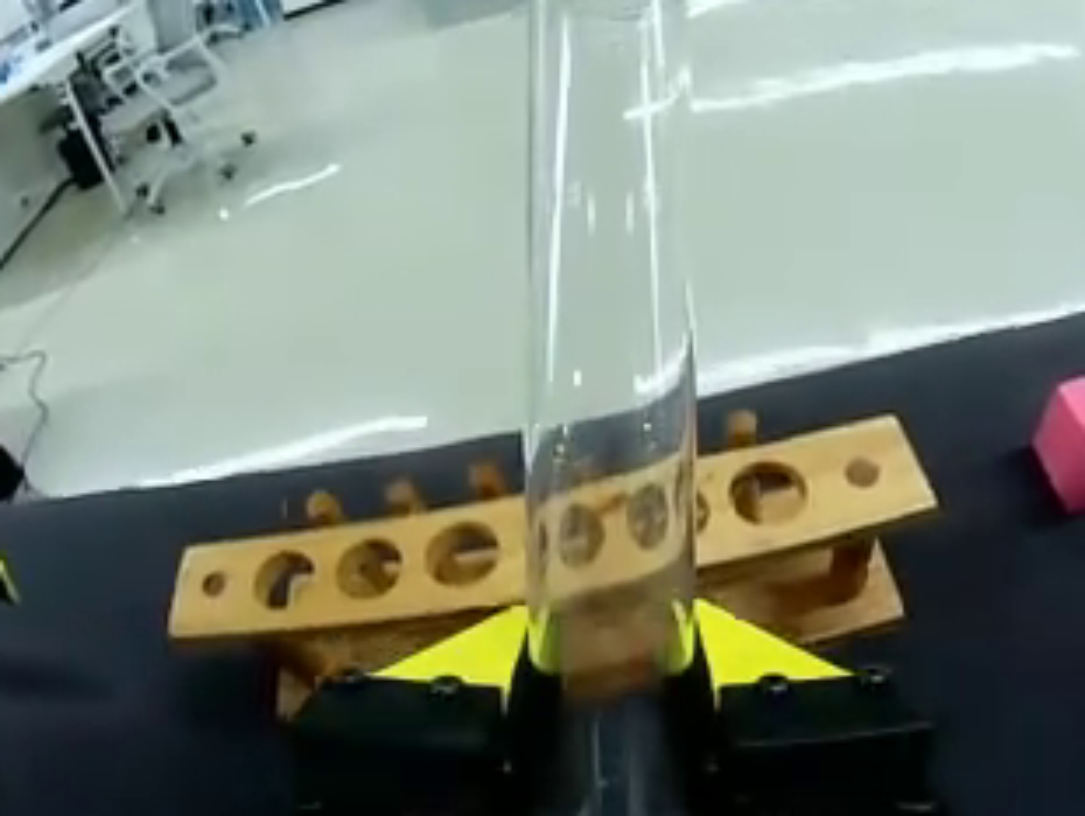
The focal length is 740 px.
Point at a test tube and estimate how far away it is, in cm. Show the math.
Location: (614, 313)
Edge pixels: (530, 546), (691, 546)
Apparent span = 691 - 530 = 161 px
Real span: about 2.0 cm
Distance from the camera = focal length * real span / apparent span = 740 * 2.0 / 161 = 9.2 cm
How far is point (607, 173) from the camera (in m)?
0.085
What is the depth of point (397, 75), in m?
3.043
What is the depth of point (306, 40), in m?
3.850
